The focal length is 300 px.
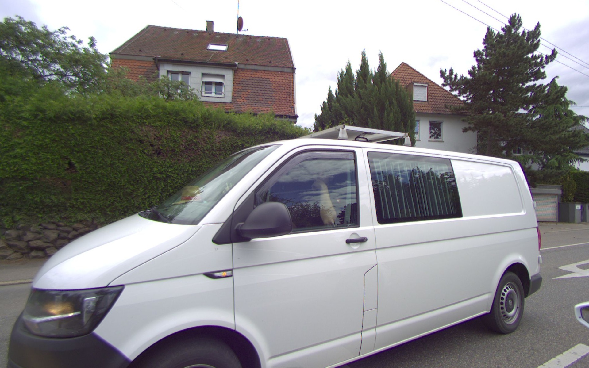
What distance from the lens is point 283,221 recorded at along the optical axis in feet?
9.00

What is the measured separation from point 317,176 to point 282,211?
40.6 inches

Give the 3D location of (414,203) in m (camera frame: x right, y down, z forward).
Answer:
(1.07, 0.15, 2.74)

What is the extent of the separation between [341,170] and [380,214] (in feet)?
1.53

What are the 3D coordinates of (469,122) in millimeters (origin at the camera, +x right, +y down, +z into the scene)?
(13479, -4800, 23602)

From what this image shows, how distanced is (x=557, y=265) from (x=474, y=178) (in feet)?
16.9

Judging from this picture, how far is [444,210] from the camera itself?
114 inches

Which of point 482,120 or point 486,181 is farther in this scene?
point 482,120

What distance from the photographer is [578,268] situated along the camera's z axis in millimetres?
6128

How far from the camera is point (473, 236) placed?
2.97 metres

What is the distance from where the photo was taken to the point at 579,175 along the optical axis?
23.1 m

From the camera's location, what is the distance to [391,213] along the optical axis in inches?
99.8

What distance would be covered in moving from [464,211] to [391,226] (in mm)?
1078

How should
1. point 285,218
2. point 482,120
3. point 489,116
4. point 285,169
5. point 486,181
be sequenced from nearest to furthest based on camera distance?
point 285,169, point 285,218, point 486,181, point 489,116, point 482,120

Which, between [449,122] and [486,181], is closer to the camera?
[486,181]

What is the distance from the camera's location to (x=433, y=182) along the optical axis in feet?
9.72

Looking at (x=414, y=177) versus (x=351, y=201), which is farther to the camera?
(x=414, y=177)

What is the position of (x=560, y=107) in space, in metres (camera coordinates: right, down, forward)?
(25.02, -7.18, 28.62)

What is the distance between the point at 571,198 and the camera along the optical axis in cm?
2358

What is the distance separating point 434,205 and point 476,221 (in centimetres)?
55

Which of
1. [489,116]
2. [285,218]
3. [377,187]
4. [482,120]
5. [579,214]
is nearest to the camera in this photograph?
[377,187]

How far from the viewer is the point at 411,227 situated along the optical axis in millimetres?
2555

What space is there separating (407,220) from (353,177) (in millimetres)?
619
